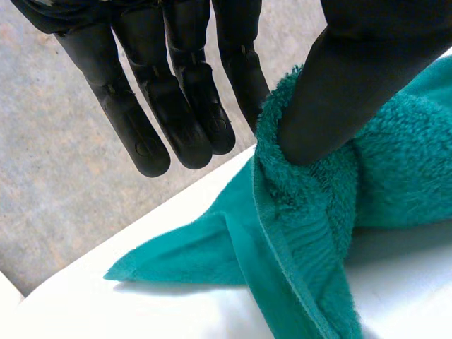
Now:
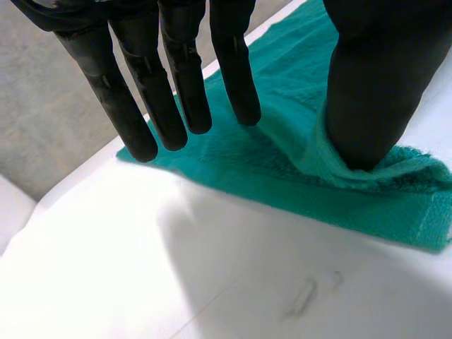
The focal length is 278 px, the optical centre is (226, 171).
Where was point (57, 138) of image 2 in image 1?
[59, 232]
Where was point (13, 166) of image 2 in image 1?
[11, 257]
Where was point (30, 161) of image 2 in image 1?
[28, 253]
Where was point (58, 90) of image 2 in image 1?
[69, 188]
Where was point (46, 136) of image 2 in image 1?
[50, 230]
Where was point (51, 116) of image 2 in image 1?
[58, 211]
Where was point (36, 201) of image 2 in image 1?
[24, 295]
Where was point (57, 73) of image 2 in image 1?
[71, 174]
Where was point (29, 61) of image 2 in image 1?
[49, 163]
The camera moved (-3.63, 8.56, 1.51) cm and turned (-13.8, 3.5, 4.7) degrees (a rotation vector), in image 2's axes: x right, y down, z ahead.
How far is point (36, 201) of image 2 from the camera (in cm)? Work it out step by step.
In image 1: (24, 295)
Lens distortion: small
Corrected for the turn = (24, 295) rotated by (13.8, -3.5, -4.7) degrees = (23, 241)
Parallax in y = 241 − 201 = 40 px
Pixels from centre = 241 − 171 = 70 px
Depth = (focal length × move down − pixels from centre × move ahead) ÷ parallax = (278 × 8.56 − 70 × 1.51) ÷ 40 = (2379.68 − 105.7) ÷ 40 = 2273.98 ÷ 40 = 56.8 cm
